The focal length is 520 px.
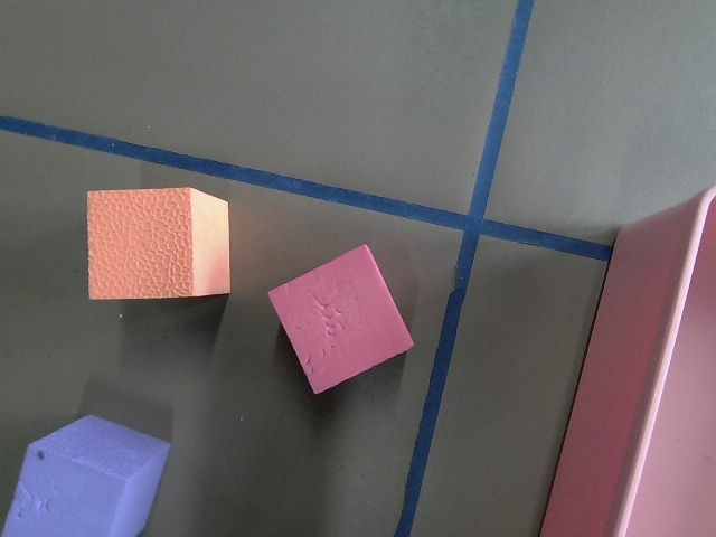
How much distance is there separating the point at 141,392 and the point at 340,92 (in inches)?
9.35

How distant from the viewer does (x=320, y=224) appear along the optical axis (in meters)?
0.34

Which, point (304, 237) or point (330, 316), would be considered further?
point (304, 237)

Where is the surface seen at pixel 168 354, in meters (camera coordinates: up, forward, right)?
(-0.058, 0.343, -0.127)

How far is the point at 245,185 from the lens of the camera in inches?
13.37

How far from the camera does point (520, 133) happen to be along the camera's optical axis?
1.072 ft

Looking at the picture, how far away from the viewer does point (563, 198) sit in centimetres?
32.5

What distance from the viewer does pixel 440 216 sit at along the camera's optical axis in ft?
1.08

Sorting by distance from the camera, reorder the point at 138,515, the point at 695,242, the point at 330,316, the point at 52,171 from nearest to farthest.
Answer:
the point at 695,242
the point at 330,316
the point at 138,515
the point at 52,171

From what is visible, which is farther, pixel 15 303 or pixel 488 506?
pixel 15 303

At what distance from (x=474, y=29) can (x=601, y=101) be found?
3.60 inches

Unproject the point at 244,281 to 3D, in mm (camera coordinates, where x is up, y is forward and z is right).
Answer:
(-10, 340, -75)

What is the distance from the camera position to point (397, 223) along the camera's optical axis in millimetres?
333

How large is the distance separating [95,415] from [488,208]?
293 millimetres

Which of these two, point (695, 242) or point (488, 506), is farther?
point (488, 506)

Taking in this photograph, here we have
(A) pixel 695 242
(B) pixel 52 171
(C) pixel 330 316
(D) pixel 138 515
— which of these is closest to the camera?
(A) pixel 695 242

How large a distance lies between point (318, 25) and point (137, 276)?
0.642 feet

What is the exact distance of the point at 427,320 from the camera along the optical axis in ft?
1.09

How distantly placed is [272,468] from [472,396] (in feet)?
0.45

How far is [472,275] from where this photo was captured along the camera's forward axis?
12.96 inches

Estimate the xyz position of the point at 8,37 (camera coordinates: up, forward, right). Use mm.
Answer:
(157, 351, -240)

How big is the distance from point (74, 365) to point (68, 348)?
0.039 feet

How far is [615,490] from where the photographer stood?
0.782 feet
